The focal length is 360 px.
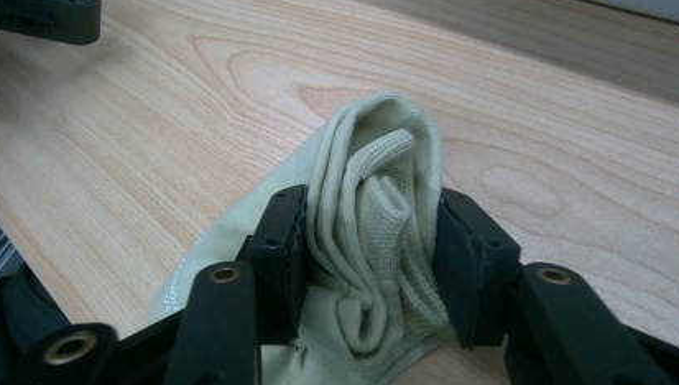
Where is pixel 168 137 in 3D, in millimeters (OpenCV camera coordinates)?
(-76, -24, 157)

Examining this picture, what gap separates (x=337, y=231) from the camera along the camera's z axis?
86 millimetres

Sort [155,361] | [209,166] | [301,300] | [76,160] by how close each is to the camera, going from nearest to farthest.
[155,361]
[301,300]
[209,166]
[76,160]

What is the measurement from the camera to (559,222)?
0.10 meters

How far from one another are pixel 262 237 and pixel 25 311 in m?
0.25

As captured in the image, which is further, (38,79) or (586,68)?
(38,79)

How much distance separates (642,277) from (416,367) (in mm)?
64

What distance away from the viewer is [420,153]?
94 millimetres

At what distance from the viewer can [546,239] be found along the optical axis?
103 millimetres

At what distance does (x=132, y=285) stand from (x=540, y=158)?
152 millimetres

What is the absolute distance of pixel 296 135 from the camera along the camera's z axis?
0.453 ft

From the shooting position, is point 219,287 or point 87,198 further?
point 87,198

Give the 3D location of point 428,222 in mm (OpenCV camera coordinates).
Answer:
(22, 7, 88)

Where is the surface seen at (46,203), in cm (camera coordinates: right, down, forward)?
(-13.8, 0.5, 16.6)

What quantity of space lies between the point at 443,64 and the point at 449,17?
21 mm

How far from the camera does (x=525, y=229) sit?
0.10 metres

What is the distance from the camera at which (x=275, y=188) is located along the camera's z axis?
0.340 feet

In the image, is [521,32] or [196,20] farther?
[196,20]

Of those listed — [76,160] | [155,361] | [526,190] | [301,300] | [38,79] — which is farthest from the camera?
[38,79]

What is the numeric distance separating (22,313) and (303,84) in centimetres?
23.8

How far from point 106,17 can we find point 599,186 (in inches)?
9.83

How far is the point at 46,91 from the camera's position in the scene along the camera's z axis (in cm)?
19.4

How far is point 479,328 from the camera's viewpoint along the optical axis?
0.07 metres
